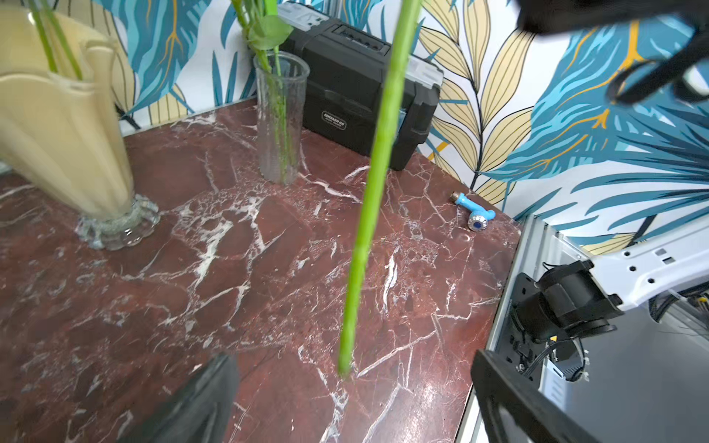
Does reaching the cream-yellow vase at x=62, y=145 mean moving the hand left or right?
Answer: left
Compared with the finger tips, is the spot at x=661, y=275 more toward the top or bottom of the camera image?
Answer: top
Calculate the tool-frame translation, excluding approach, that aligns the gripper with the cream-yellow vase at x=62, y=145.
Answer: 26.9 centimeters to the left, 4.3 centimeters up
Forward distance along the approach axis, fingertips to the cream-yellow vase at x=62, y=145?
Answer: 17.1 centimeters
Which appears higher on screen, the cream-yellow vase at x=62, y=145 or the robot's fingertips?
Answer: the cream-yellow vase at x=62, y=145
